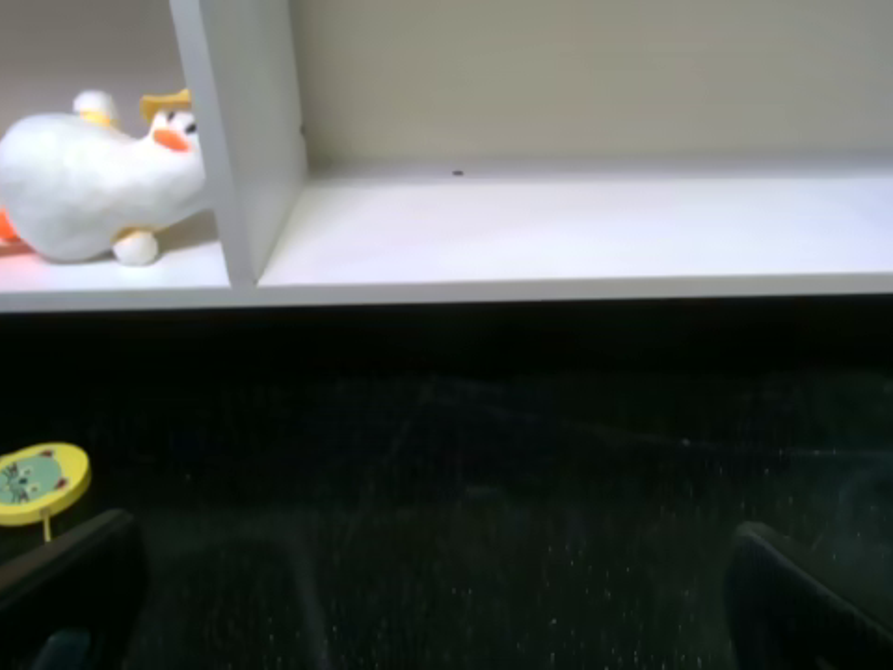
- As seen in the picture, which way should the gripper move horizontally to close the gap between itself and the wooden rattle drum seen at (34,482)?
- left
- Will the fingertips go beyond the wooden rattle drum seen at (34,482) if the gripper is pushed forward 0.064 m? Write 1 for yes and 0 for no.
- 0
